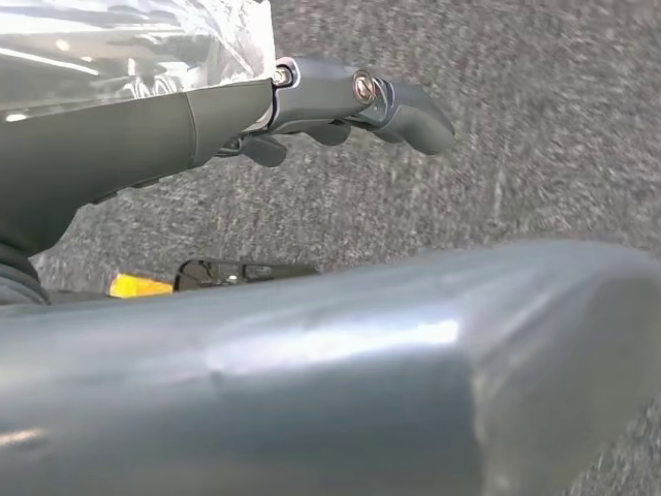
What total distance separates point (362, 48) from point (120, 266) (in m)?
0.44

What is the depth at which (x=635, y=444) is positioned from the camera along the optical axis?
1.879 ft

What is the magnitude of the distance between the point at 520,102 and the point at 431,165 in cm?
13.0

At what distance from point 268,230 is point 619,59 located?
1.571 ft

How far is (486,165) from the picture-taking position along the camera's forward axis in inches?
21.90

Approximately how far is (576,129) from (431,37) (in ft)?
0.69

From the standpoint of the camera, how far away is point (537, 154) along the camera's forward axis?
1.800ft

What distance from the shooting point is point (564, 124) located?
542 millimetres

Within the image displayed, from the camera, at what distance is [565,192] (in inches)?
21.64

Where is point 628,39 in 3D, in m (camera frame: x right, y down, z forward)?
(0.354, -0.247, 0.525)

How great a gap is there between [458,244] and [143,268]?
0.43m

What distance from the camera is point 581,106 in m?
0.54

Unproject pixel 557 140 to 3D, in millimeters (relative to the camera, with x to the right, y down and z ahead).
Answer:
(278, -132, 544)

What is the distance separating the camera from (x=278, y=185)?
1.932ft

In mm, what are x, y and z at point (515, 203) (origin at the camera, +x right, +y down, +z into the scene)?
(232, -56, 557)

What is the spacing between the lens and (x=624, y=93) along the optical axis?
531mm

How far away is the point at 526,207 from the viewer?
55.6 cm

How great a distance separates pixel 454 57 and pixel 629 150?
240 millimetres
